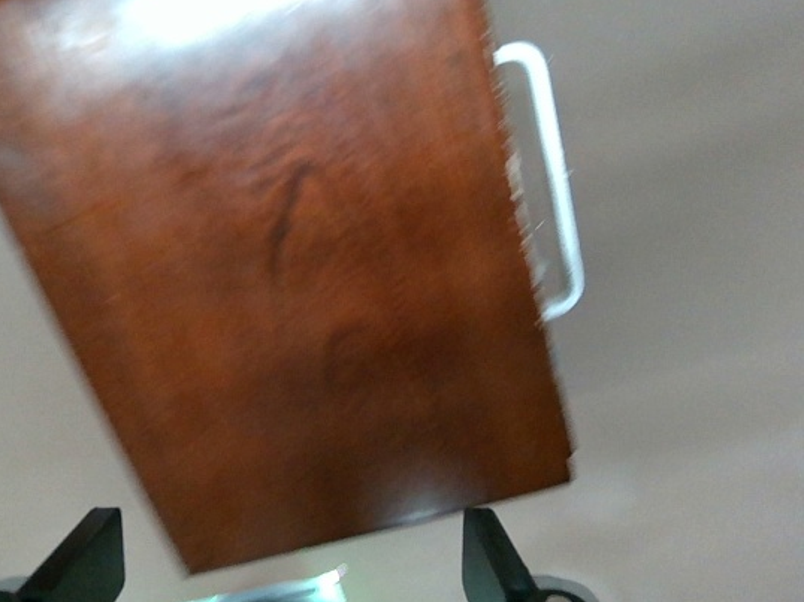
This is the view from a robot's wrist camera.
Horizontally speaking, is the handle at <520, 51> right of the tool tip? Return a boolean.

True

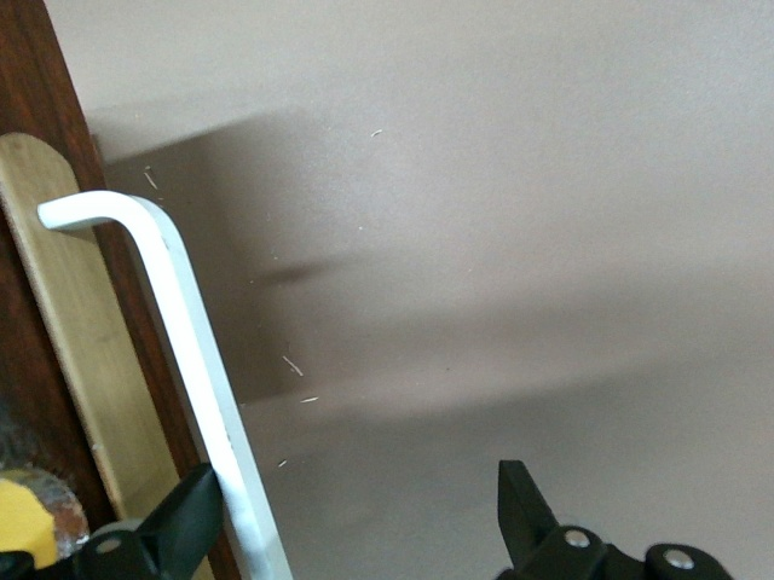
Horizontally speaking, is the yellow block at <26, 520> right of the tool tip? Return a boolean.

False

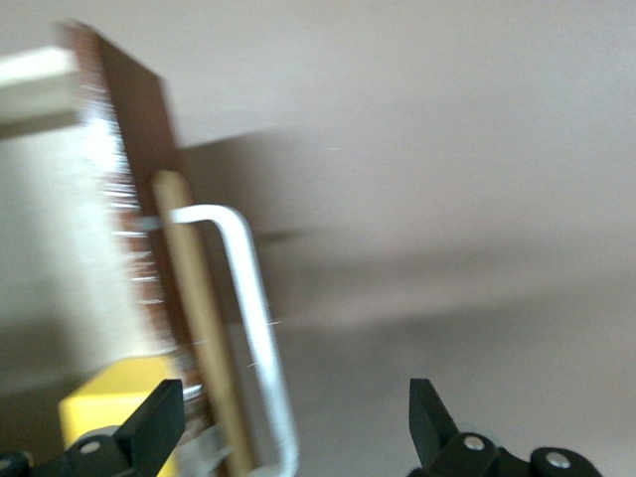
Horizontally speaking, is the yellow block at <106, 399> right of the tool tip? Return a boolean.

False

